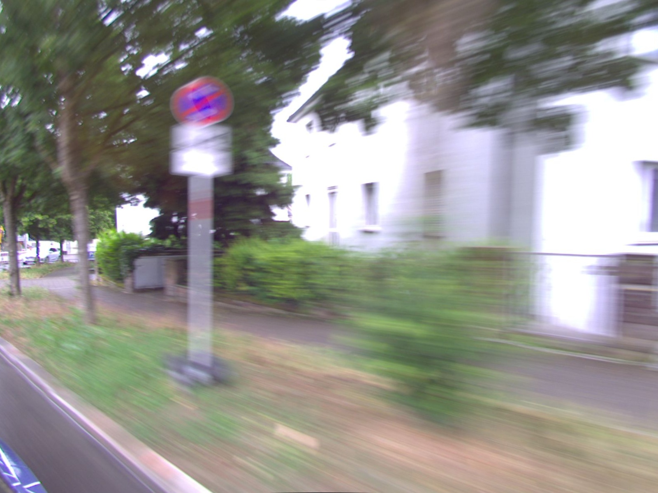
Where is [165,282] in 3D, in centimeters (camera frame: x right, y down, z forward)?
(-567, 122, 1409)

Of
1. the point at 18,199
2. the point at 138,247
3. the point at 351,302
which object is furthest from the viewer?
the point at 138,247

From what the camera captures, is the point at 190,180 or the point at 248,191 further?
the point at 248,191

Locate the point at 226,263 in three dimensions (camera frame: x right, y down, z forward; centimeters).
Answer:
(-252, 41, 1006)

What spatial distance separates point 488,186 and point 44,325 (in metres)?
8.34

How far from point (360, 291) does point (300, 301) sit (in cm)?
160

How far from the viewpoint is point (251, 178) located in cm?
1031

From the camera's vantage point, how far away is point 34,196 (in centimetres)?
1165

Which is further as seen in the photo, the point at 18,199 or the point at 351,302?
the point at 18,199

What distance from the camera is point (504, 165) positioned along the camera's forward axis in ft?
22.9

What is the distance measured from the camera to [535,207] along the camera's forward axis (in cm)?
650

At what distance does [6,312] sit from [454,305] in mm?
10480

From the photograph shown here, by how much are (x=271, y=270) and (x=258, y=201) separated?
387cm

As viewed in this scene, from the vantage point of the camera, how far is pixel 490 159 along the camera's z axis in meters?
7.39

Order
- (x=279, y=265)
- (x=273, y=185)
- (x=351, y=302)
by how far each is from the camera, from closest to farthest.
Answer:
(x=351, y=302)
(x=279, y=265)
(x=273, y=185)

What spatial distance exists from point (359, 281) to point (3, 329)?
21.4 feet

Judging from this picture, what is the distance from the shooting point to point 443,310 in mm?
6587

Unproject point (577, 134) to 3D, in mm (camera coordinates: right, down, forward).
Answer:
(2661, -1169, 4433)

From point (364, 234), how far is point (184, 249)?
22.6 ft

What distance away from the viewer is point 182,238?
16.7m

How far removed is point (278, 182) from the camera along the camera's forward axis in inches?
424

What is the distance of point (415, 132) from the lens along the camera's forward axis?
9.13 ft
